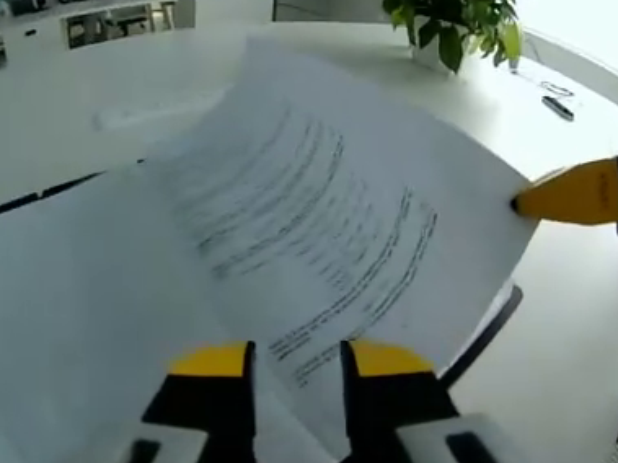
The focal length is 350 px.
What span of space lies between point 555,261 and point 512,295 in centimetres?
8.3

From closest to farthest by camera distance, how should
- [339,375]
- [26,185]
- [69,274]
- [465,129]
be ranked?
1. [339,375]
2. [69,274]
3. [26,185]
4. [465,129]

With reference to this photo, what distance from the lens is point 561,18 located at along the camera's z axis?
4.607 feet

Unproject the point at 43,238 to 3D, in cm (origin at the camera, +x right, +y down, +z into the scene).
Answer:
(-21.4, 1.4, 21.8)

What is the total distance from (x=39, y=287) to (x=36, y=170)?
0.179 metres

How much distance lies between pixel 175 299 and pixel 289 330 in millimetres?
72

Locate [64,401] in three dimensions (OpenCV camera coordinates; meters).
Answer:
(-0.132, 0.101, 0.138)

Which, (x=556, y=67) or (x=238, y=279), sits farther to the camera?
(x=556, y=67)

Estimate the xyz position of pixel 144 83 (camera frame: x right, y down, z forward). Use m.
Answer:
(-0.272, -0.235, 0.479)

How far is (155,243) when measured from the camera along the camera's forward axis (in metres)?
0.227

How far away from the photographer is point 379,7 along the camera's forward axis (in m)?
2.365

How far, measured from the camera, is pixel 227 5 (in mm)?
2311

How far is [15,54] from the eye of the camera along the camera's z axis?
4.236ft

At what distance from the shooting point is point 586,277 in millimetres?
253

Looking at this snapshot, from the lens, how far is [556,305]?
0.230 metres

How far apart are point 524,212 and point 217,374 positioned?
129 mm

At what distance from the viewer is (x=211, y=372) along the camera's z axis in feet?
0.293

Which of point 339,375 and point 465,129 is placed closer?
point 339,375

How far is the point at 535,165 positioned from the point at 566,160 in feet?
0.353

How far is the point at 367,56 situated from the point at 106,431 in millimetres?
828

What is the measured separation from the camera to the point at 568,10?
1.341 metres

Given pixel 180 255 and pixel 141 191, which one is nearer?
pixel 180 255

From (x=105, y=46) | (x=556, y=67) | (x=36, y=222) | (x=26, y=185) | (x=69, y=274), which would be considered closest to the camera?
(x=69, y=274)
